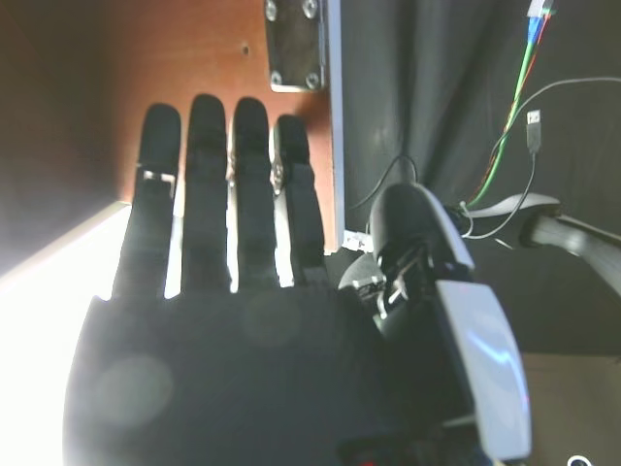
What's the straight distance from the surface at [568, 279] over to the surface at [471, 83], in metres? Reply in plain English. Close to 0.633 m.
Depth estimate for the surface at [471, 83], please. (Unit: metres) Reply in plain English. About 0.664 m from the camera.
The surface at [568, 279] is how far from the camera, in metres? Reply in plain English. Its depth is about 0.867 m.
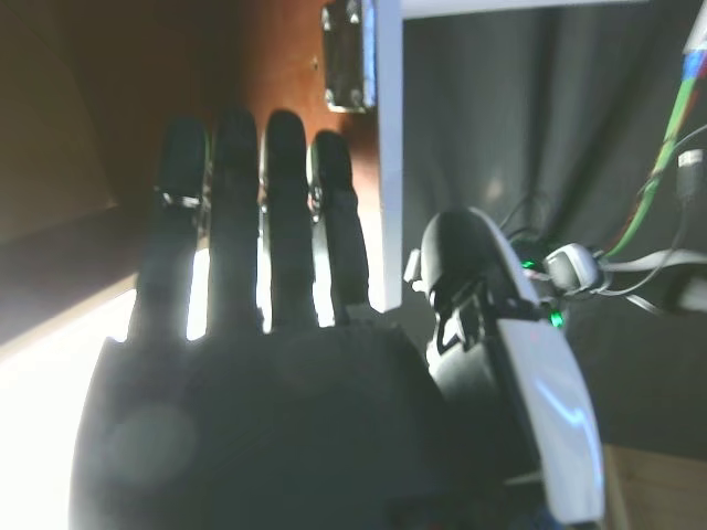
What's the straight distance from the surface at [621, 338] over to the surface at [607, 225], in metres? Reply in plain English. Close to 0.296 m.
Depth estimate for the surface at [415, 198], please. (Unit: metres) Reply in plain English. About 0.784 m from the camera.
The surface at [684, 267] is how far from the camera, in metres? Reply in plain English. Its depth is about 0.461 m.
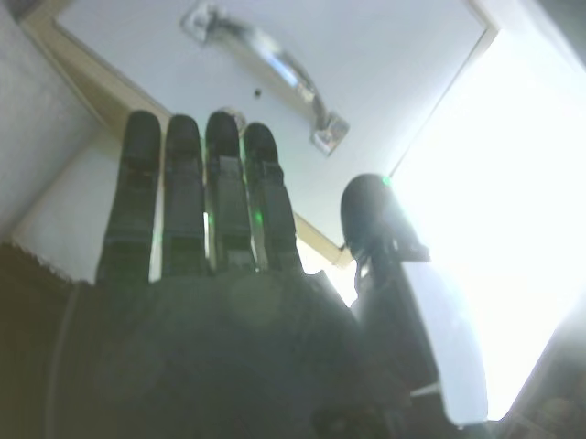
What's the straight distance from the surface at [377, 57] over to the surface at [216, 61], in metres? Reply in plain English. Close to 0.138 m.
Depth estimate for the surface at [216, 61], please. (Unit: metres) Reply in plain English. About 0.206 m from the camera.
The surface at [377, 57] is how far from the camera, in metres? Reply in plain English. Its depth is about 0.247 m.
